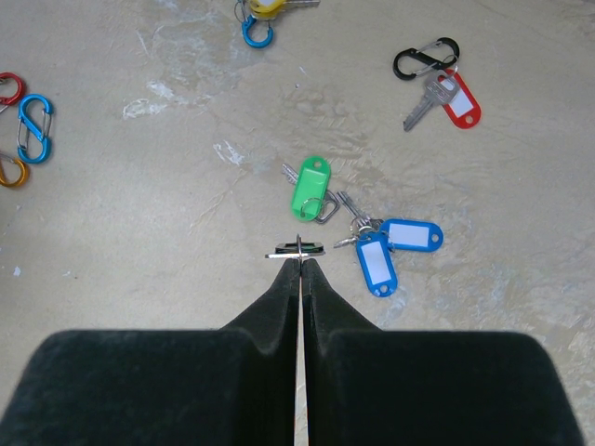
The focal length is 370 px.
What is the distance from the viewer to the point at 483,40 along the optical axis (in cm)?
27.7

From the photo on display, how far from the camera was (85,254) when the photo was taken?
271 millimetres

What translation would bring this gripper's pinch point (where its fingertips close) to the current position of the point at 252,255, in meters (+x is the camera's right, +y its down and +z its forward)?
(-0.037, 0.005, 0.122)

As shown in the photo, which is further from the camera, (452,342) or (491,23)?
(491,23)

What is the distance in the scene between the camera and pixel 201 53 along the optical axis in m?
0.28

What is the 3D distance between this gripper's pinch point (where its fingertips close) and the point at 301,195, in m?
0.12

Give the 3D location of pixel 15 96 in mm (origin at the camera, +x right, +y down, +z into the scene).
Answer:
(-215, -98, 268)

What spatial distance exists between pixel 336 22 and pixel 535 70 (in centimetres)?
15.7

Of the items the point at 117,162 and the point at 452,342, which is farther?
the point at 117,162

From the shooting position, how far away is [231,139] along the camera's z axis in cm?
27.4

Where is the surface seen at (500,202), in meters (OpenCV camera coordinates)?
(0.149, -0.020, 0.274)

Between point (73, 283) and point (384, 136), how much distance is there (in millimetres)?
258

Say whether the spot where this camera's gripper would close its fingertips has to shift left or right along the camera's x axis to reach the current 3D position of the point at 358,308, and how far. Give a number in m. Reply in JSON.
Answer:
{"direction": "right", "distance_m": 0.042}

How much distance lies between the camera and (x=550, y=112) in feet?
0.91

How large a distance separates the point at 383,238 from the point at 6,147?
0.955 feet

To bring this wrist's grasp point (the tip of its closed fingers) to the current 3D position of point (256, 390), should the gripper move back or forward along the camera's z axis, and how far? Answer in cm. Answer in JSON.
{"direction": "back", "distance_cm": 10.5}

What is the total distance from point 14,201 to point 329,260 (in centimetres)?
24.1

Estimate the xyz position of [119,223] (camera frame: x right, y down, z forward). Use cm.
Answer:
(-13.8, -0.3, 27.2)

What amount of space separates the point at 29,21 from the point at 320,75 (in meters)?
0.23

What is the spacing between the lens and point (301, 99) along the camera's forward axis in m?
0.28

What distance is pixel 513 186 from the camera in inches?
10.81

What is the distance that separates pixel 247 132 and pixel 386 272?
0.15 meters

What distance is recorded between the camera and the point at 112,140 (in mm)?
273

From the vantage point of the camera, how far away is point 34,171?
27.2cm

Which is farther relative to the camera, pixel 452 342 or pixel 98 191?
pixel 98 191
